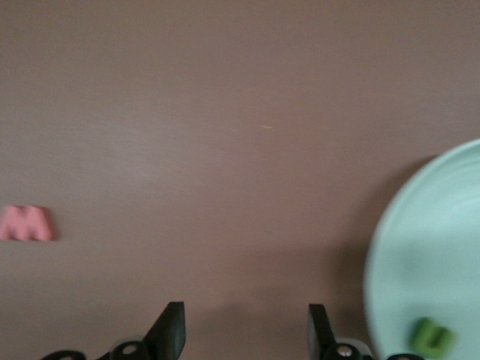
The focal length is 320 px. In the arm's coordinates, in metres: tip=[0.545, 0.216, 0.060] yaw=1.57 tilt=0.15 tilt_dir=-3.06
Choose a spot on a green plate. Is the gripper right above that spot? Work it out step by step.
Green plate: pixel (452, 258)
Spot straight below the gripper: (254, 289)
Error right in the picture ≈ 0.139 m
Error up in the picture ≈ 0.021 m
Picture right, in the arm's axes = (cos(yaw), sin(yaw)) = (cos(1.57), sin(1.57)) = (0.001, 1.000)
Picture up, in the arm's axes = (-sin(yaw), cos(yaw)) = (-1.000, 0.001)
Move = error right × picture right + error up × picture up = 0.139 × (0.001, 1.000) + 0.021 × (-1.000, 0.001) = (-0.021, 0.139) m
Target = tip + move = (0.545, 0.216) + (-0.021, 0.139) = (0.524, 0.355) m
Length of the move = √((-0.021)² + 0.139²) = 0.141 m
Lined up (within 0.02 m)? 0.141 ≥ 0.02, so no
